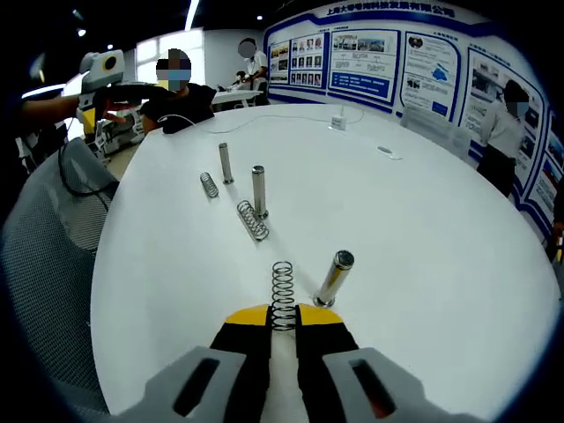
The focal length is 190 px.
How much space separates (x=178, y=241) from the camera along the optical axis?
171mm

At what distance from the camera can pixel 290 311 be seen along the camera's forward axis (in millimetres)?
116

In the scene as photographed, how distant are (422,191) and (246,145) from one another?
358 mm

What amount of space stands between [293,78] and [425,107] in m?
2.629

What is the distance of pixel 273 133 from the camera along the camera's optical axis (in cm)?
43.1

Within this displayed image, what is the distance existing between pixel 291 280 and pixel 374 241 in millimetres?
98

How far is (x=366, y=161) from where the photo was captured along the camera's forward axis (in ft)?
1.082

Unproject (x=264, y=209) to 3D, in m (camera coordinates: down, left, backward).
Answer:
(-0.009, 0.022, -0.195)

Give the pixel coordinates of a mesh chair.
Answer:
(53, 230)

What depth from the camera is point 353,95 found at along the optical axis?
204.9cm

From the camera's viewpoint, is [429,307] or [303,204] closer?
[429,307]

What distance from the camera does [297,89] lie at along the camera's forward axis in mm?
2988

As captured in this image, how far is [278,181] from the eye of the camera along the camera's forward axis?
0.258m

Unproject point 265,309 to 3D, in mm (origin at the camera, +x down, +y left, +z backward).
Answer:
(50, 11, -93)

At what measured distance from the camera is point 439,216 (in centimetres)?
21.5

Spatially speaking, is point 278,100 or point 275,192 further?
point 278,100

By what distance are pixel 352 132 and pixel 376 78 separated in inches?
81.42

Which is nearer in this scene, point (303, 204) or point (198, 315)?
point (198, 315)
